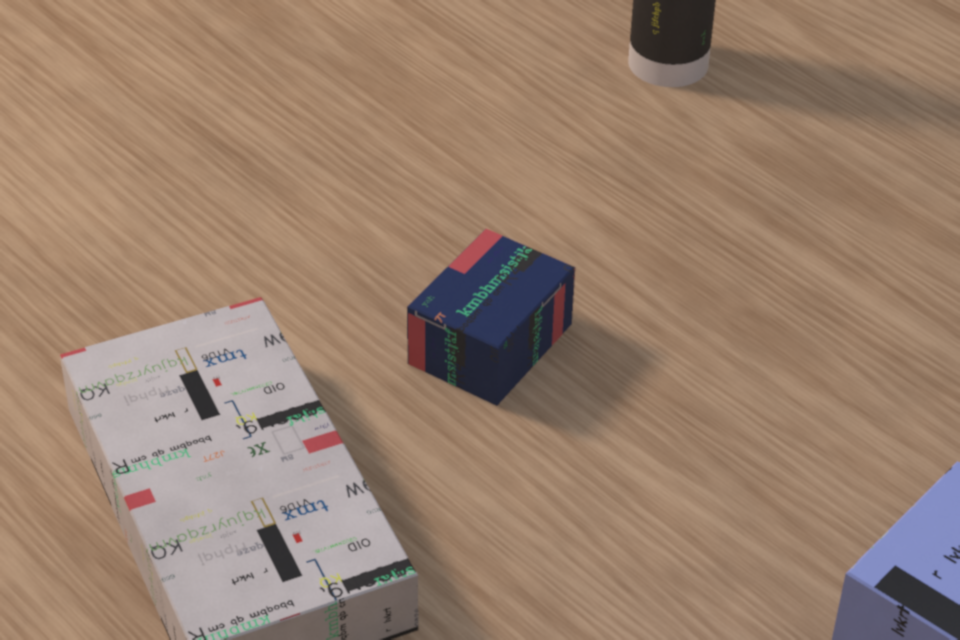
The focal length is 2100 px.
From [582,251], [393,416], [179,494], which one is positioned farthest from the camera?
[582,251]

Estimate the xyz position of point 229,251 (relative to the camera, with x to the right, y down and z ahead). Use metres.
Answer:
(-0.124, -0.034, 1.035)

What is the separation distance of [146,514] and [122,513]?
0.028m

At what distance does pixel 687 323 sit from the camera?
39.47 inches

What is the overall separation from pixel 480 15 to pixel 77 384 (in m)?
0.381

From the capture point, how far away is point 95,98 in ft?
3.688

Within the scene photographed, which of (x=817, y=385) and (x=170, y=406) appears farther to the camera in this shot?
(x=817, y=385)

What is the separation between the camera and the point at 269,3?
1.192 m

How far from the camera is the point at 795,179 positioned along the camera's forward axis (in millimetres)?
1083

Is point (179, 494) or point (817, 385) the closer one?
point (179, 494)

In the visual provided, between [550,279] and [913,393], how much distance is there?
0.176 meters

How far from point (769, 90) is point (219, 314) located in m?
0.356

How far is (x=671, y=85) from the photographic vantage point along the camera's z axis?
113.9 centimetres

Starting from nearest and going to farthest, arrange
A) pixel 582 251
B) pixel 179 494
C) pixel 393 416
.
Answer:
pixel 179 494
pixel 393 416
pixel 582 251

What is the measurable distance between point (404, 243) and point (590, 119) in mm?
141

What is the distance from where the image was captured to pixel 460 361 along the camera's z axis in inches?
37.58

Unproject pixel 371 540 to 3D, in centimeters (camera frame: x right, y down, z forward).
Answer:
(-4.4, 9.0, 85.2)

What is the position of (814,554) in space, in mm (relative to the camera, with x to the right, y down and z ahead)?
(143, 100, 898)

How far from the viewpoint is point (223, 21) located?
117.8 centimetres

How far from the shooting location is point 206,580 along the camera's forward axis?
835mm

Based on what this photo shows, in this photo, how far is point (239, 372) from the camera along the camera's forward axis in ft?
3.023

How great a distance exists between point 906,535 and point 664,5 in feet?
1.532
